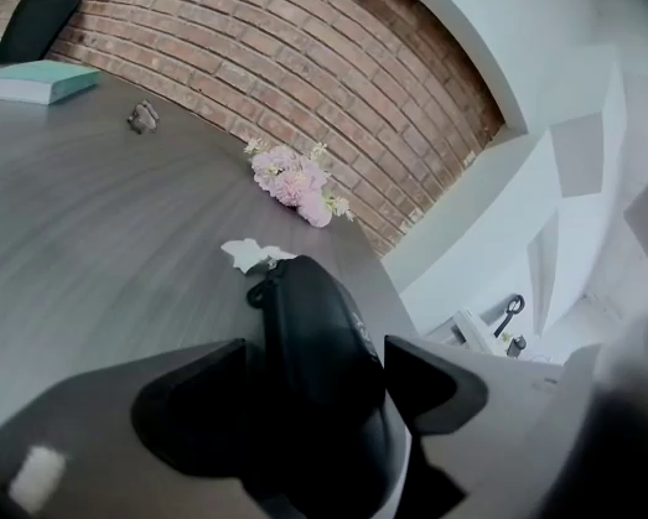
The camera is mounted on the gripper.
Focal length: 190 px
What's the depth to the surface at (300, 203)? 0.285 m
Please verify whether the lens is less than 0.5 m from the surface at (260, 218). yes
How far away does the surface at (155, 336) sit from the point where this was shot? 0.077 m
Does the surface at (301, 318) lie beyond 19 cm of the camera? no
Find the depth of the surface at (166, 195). 0.147 m
